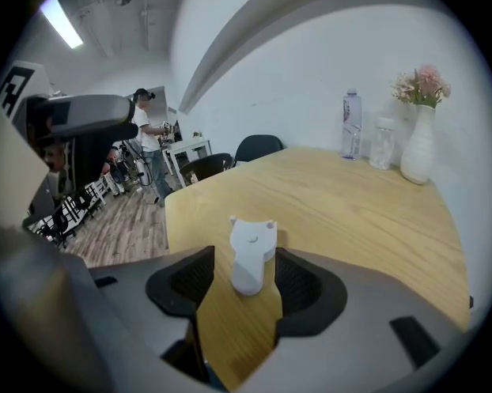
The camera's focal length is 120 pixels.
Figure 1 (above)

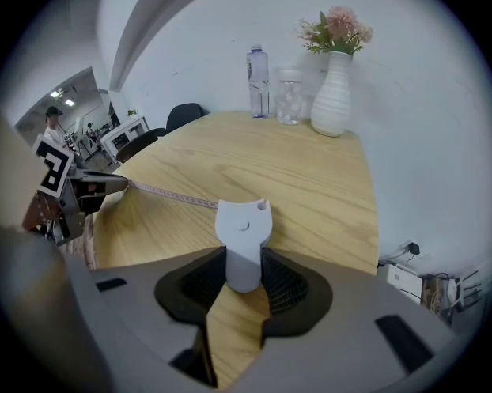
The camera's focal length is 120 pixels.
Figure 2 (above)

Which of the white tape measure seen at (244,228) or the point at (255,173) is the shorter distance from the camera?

white tape measure seen at (244,228)

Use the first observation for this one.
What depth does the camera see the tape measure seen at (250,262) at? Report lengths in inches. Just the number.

4.4

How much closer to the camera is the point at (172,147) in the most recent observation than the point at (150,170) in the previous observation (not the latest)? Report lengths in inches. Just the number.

38.9

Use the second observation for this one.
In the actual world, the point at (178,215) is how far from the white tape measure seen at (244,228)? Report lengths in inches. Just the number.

3.7

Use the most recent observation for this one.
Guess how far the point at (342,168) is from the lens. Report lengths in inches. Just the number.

6.8

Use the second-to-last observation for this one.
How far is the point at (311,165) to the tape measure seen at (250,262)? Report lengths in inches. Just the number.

12.5

